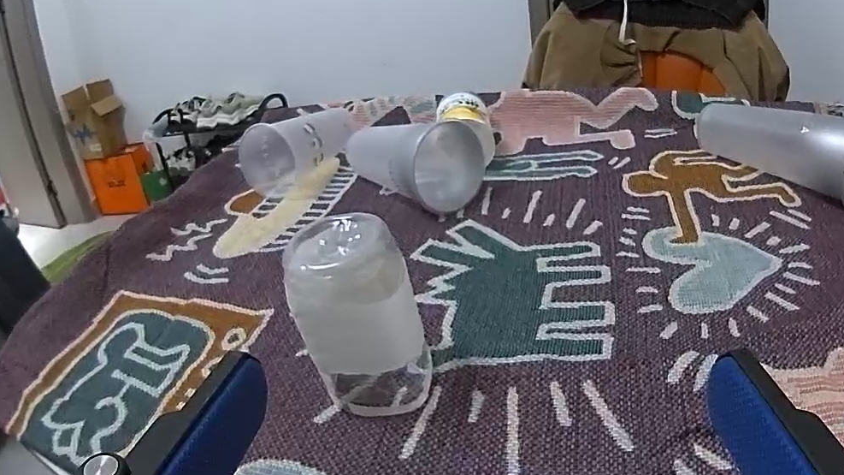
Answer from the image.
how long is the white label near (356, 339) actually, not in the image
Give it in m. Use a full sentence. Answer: The maximum extent of the white label near (356, 339) is roughly 0.063 meters.
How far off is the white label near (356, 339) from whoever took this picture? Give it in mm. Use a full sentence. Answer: The depth of the white label near (356, 339) is 250 millimeters.
